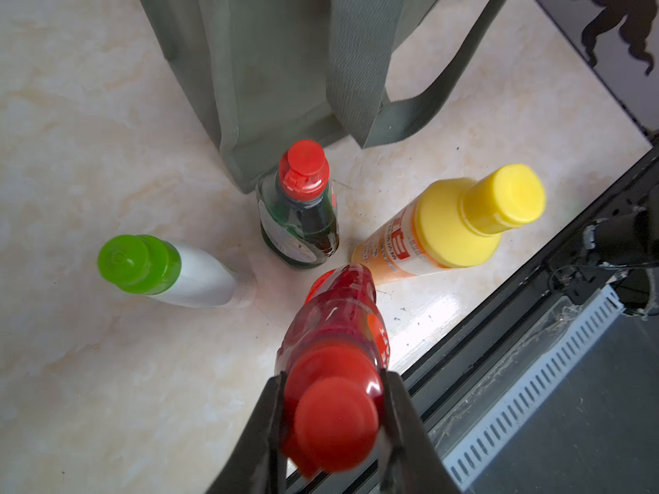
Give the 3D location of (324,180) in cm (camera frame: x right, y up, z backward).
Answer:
(-0.3, 3.7, -15.9)

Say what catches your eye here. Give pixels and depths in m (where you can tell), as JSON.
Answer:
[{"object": "dark red-capped bottle", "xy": [300, 215], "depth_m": 0.181}, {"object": "white green-capped bottle", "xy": [168, 270], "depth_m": 0.150}, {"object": "red Fairy bottle", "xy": [335, 315]}]

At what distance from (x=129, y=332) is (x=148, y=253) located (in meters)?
0.221

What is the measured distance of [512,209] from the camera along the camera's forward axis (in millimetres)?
126

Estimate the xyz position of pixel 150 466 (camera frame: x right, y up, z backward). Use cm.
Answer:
(-17.9, -20.5, -28.1)

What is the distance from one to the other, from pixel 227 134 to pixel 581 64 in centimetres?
64.9

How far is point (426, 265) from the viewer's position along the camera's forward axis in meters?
0.185

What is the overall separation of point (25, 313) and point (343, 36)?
39.0 centimetres

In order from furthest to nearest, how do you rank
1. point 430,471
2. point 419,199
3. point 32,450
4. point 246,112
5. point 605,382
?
point 605,382 → point 32,450 → point 246,112 → point 419,199 → point 430,471

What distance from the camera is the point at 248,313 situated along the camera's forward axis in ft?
1.058

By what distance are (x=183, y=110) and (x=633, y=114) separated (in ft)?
2.660

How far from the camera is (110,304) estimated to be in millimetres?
299

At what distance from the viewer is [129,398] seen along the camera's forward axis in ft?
0.945

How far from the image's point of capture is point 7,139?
309mm

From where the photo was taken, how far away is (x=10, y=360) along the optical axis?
0.904 feet

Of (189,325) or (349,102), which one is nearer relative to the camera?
(349,102)

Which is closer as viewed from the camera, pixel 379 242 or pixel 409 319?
pixel 379 242

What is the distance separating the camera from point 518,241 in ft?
1.325
